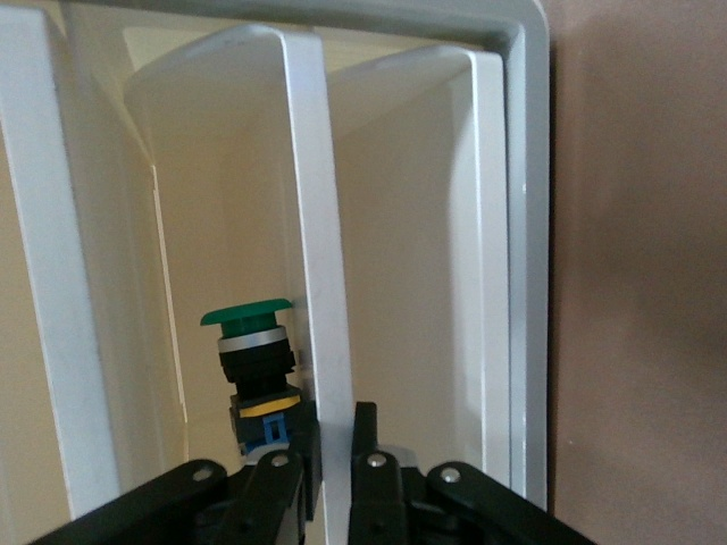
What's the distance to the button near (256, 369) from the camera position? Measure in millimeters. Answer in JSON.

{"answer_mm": 166}

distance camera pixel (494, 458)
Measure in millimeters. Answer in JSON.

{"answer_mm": 165}

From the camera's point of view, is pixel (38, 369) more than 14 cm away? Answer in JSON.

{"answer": true}

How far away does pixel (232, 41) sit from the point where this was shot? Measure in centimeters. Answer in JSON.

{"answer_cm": 12.4}

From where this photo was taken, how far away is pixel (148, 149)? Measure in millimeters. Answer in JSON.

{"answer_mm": 295}

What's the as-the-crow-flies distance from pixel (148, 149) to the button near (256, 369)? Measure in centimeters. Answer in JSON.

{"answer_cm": 20.6}

